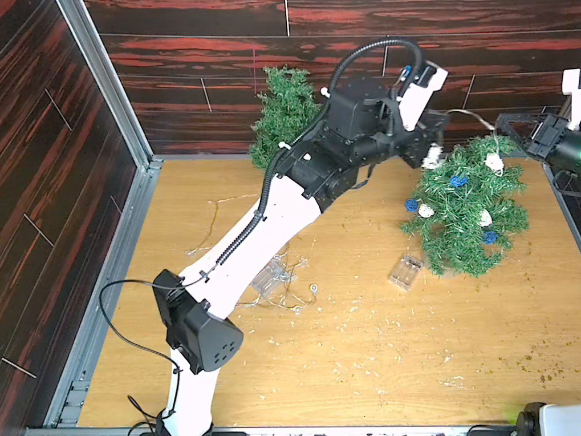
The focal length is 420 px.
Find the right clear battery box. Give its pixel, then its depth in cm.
(406, 268), 98.4 cm
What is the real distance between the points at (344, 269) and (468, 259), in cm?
28.8
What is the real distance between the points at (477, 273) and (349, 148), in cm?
46.8
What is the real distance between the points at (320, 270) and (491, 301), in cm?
39.4
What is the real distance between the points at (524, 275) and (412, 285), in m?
0.270
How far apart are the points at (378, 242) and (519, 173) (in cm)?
39.1
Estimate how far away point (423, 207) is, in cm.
85.0
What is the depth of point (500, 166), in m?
0.712
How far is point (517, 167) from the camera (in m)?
0.771
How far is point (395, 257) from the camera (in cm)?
101.0
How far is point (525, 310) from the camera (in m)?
0.931
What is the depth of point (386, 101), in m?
0.509
